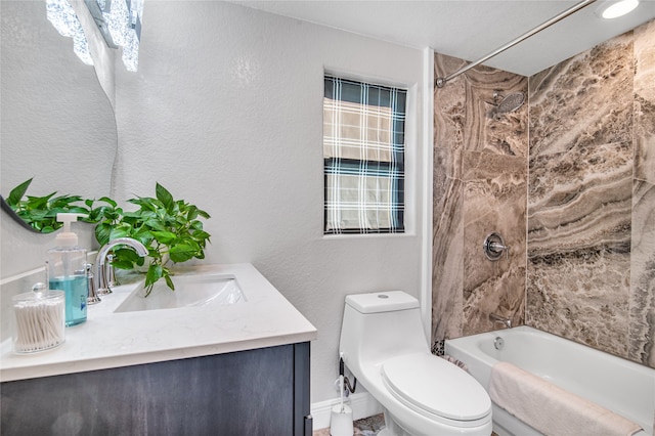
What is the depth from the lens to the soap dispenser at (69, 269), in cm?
74.1
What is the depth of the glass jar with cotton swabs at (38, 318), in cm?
59.7
